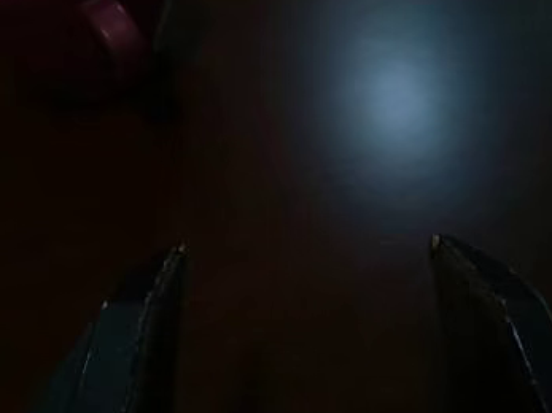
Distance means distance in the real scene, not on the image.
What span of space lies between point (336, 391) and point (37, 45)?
0.525ft

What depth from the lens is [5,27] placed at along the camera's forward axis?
223 millimetres

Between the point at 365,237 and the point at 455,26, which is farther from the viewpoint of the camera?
the point at 455,26

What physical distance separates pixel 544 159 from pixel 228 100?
0.114 metres

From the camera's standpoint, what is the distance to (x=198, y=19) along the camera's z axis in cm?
28.4

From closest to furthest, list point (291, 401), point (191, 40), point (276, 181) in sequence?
point (291, 401) → point (276, 181) → point (191, 40)

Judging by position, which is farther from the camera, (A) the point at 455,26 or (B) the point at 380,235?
(A) the point at 455,26

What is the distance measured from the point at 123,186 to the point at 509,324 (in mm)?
168

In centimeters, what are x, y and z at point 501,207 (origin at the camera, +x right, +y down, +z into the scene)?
(6.5, 0.0, 18.8)

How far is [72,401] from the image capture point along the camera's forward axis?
0.073 m

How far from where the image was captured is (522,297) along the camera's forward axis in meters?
0.085

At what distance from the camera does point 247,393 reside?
16.7 centimetres

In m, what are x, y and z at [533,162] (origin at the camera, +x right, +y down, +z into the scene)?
(0.077, -0.013, 0.196)

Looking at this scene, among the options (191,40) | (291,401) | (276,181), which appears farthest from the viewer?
(191,40)

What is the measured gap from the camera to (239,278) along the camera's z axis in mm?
191

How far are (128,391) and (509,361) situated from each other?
4.5 centimetres

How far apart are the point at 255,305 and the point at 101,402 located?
0.112 metres

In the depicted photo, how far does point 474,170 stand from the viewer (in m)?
0.199

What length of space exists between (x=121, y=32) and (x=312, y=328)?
115 millimetres

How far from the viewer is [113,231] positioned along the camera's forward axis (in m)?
0.214

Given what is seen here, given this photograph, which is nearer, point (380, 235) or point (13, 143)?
point (380, 235)

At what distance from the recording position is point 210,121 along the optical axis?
0.788 feet

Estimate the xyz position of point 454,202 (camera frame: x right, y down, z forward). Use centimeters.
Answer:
(5.3, -0.1, 19.3)
